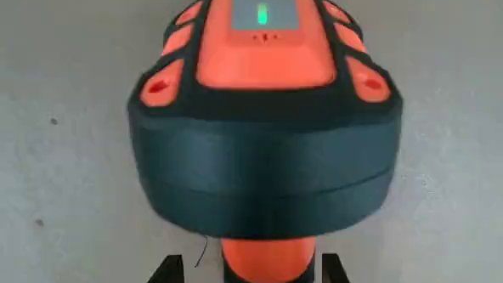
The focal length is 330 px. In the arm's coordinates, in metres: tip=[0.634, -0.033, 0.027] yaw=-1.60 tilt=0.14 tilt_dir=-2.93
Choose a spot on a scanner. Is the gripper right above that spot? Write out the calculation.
Scanner: pixel (264, 105)
Going straight down, the gripper lands at: (254, 263)
Gap right in the image ≈ 0.006 m
Gap up in the image ≈ 0.084 m
Image right, in the arm's axes = (cos(yaw), sin(yaw)) = (cos(-1.60), sin(-1.60)) = (-0.029, -1.000)
Image up, in the arm's axes = (-sin(yaw), cos(yaw)) = (1.000, -0.029)
Move = gap right · image right + gap up · image up = 0.006 · (-0.029, -1.000) + 0.084 · (1.000, -0.029) = (0.084, -0.008) m
New position = tip + move = (0.634, -0.033) + (0.084, -0.008) = (0.718, -0.041) m
Length of the move = √(0.084² + (-0.008)²) = 0.084 m
Lined up (within 0.02 m)? 0.084 ≥ 0.02, so no
